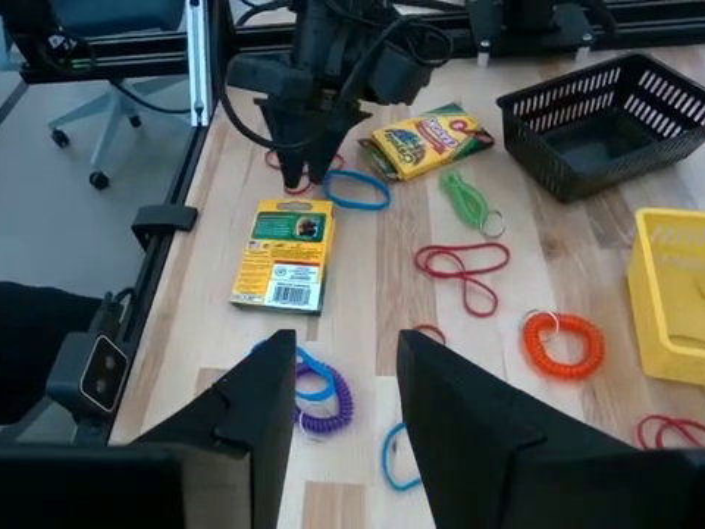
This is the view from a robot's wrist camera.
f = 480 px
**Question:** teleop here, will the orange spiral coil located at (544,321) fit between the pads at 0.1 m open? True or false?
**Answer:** true

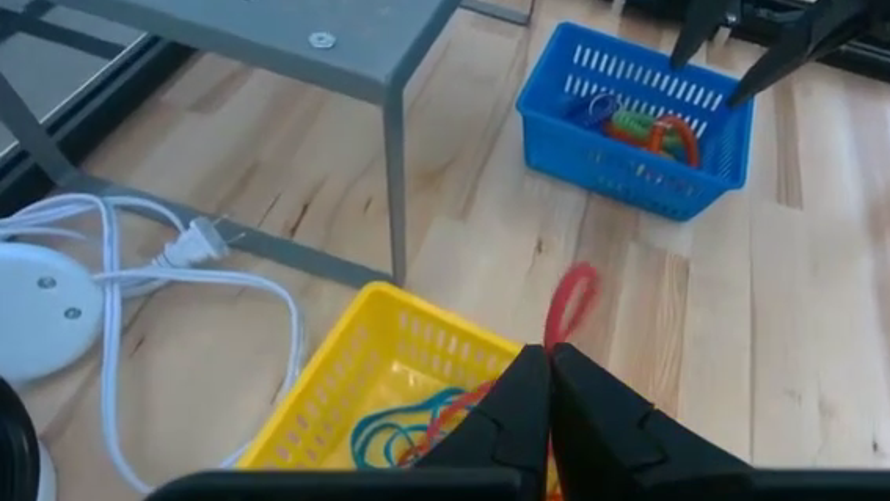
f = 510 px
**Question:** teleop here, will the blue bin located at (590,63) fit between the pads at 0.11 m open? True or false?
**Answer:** false

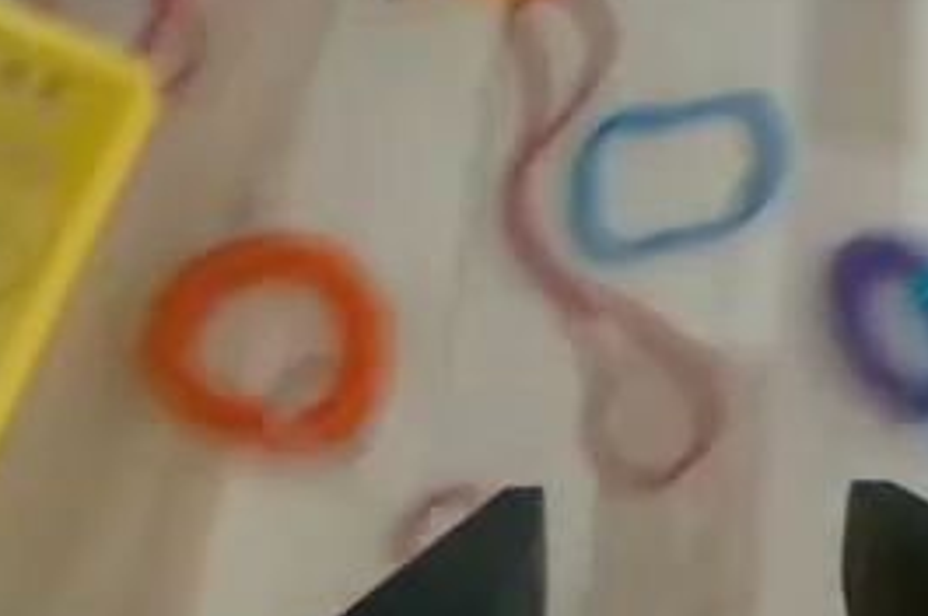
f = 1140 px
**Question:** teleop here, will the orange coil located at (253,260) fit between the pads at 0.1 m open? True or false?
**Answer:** true

